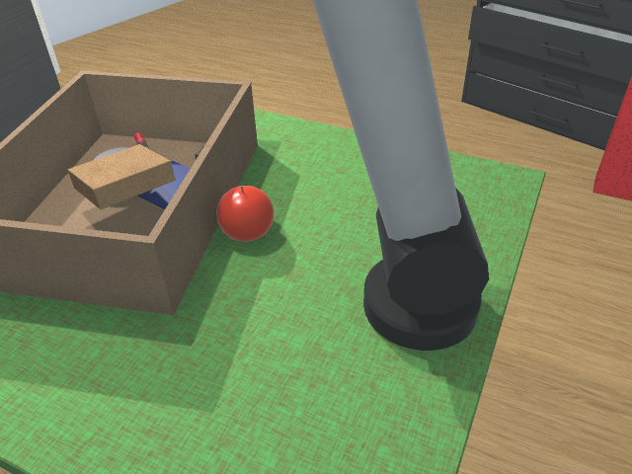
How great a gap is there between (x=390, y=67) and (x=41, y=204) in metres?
0.650

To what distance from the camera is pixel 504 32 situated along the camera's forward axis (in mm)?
2231

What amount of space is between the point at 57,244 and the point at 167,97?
0.390 meters

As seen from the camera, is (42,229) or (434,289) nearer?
(434,289)

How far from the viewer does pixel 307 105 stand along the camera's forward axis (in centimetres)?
261.7

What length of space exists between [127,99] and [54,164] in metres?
0.168

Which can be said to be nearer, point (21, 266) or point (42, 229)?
point (42, 229)

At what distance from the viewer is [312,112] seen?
8.424 feet

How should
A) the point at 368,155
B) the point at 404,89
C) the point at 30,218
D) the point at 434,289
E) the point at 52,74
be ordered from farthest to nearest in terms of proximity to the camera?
the point at 52,74
the point at 30,218
the point at 434,289
the point at 368,155
the point at 404,89

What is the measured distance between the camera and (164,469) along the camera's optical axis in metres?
0.565

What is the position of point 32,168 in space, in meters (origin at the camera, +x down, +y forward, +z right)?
(-0.103, 0.865, -0.427)

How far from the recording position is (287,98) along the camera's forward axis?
8.765 ft

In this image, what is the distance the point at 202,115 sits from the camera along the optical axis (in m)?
0.980

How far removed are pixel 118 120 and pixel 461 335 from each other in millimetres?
708

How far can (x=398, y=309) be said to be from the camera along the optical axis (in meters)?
0.669

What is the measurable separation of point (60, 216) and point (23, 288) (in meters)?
0.160

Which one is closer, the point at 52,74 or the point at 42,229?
the point at 42,229

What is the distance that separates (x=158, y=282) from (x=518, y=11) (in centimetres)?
214.9

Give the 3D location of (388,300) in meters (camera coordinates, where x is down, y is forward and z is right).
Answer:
(0.075, 0.680, 0.086)

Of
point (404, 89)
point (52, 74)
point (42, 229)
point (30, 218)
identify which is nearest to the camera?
point (404, 89)

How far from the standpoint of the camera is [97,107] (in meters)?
1.011

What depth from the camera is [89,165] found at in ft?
2.743

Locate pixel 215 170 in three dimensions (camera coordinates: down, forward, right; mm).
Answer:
(-94, 813, -142)
